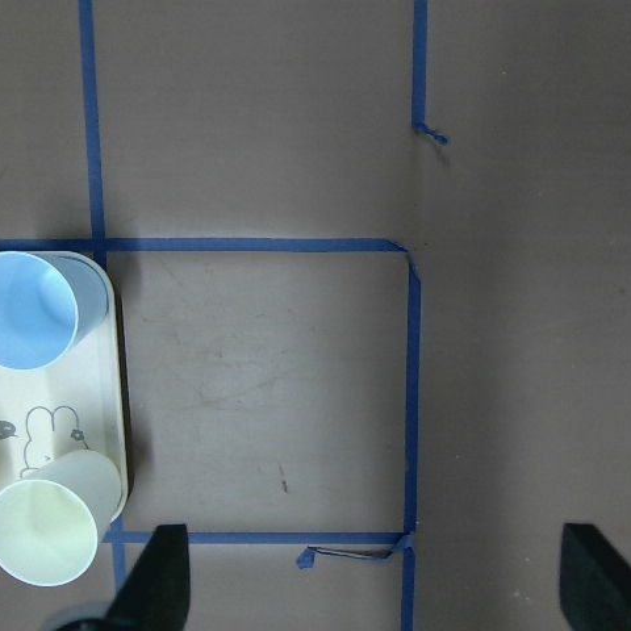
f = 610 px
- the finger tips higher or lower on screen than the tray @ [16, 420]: lower
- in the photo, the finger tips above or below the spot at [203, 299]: below
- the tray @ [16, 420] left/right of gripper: left
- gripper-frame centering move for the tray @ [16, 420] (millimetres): 267 to the left / 60 down
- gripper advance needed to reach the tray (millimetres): 318
